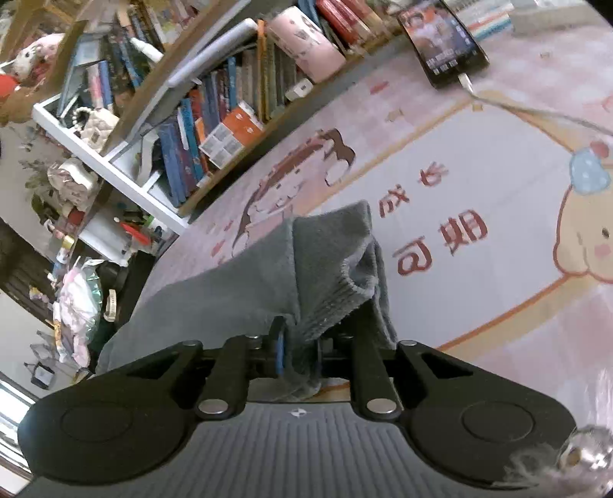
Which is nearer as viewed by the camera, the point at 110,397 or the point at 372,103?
the point at 110,397

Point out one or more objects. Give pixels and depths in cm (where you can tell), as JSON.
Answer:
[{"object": "cable", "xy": [467, 84]}, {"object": "pink cartoon rug", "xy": [479, 192], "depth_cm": 15.1}]

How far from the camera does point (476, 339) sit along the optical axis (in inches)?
4.30

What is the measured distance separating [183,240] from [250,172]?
0.249m

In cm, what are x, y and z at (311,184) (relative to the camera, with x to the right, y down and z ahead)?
(1.8, -8.4, 33.3)

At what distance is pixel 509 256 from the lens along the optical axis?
0.382 feet

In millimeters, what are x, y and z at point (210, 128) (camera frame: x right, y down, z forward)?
(-208, -309, 629)

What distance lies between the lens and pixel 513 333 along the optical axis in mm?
96

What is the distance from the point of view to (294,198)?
343mm

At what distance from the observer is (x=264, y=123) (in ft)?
1.988

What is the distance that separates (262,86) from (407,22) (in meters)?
0.379

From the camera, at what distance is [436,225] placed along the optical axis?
165 mm

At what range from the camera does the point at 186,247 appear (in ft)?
2.032

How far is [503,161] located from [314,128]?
0.373 meters

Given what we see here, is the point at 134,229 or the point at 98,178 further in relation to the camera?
the point at 134,229

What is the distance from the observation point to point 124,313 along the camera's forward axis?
2.302 feet

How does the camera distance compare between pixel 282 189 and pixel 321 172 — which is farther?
pixel 282 189

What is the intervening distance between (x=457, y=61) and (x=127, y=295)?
902 mm
